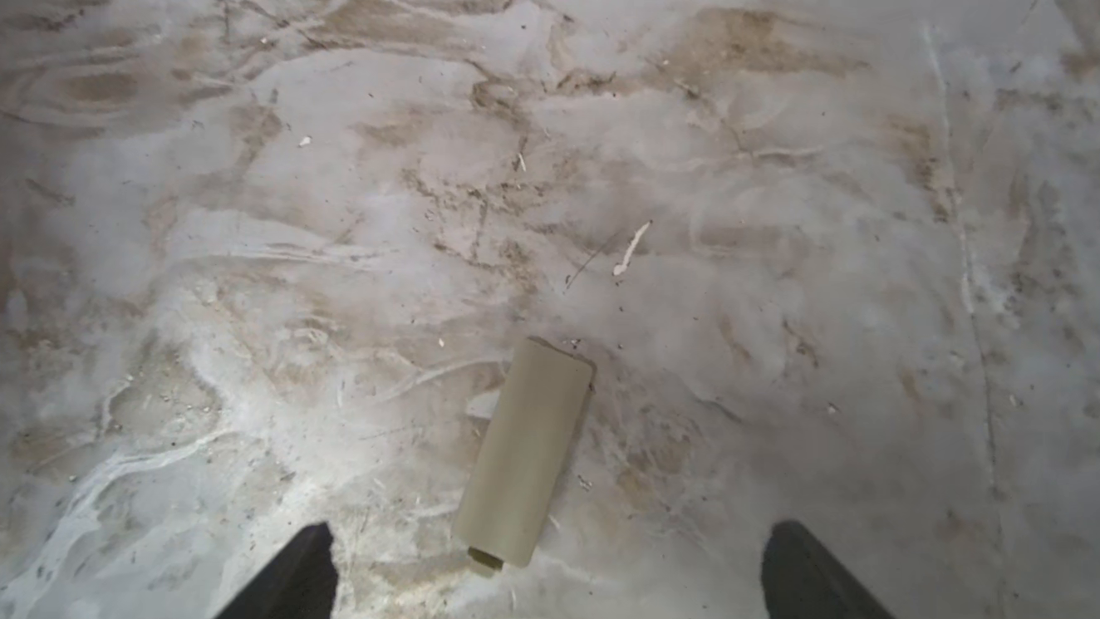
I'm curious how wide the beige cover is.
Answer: roughly 2.6cm
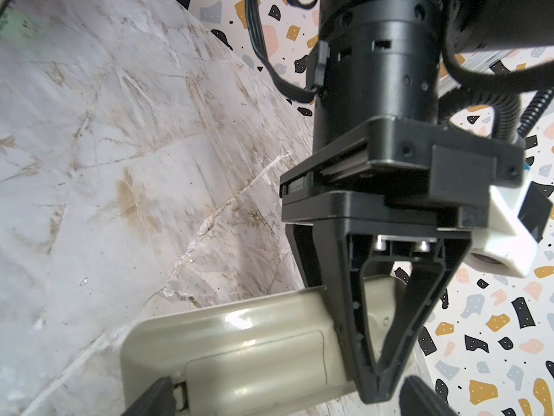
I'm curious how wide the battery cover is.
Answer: roughly 2.4cm
